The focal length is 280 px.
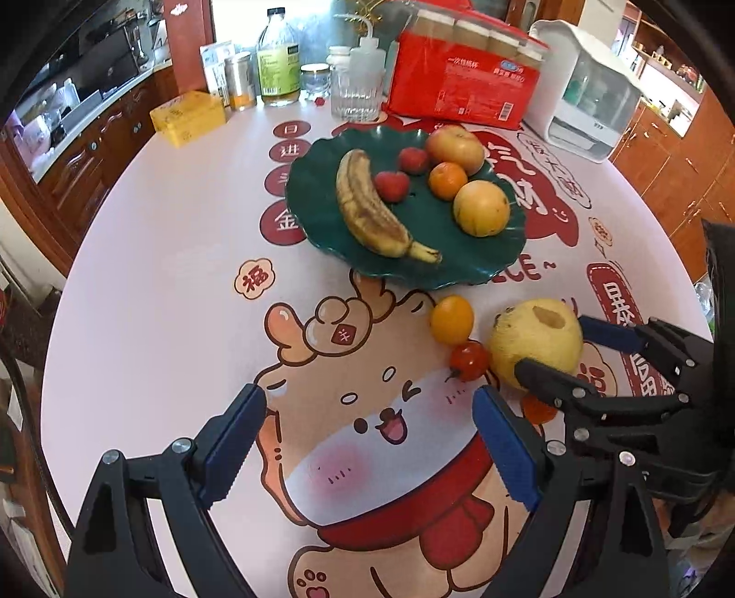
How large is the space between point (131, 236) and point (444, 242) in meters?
0.34

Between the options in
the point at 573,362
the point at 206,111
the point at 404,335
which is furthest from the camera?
the point at 206,111

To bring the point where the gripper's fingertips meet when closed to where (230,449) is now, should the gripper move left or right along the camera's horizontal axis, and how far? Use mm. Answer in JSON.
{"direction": "left", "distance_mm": 45}

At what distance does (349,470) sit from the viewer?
6.27 inches

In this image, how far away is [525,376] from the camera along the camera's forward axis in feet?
0.45

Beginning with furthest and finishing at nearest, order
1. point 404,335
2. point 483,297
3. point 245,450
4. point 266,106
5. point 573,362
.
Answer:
point 266,106
point 483,297
point 404,335
point 573,362
point 245,450

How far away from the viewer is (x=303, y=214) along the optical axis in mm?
225

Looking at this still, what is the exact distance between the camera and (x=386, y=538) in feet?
0.45

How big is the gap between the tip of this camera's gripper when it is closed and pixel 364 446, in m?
0.06

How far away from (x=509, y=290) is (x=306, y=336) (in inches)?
7.11

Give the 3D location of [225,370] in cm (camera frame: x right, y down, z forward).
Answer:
(-10.0, 4.1, 18.2)

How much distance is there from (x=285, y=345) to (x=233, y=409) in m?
0.10

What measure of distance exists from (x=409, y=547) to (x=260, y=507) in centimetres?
10.1

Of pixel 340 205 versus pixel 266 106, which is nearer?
pixel 340 205

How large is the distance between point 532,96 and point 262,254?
2.002 feet

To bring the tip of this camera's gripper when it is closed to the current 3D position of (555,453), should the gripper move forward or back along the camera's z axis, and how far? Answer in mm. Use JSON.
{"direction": "back", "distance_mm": 66}

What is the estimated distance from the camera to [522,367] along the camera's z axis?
0.14 meters

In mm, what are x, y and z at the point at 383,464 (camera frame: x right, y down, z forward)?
(12, 98, 163)

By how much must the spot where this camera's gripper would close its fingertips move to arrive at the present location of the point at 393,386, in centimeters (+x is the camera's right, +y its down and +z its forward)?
(1.9, 1.6, 5.7)

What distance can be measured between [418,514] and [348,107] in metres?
0.48

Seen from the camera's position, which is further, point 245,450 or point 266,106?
point 266,106

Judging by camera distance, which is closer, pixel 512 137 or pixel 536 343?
pixel 536 343

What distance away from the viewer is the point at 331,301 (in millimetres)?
214

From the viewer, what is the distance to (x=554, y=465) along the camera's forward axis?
6.0 cm

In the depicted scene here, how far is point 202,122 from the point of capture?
1.049ft

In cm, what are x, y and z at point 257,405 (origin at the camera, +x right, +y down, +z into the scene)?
(-4.5, 3.9, 10.7)

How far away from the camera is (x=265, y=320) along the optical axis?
0.20m
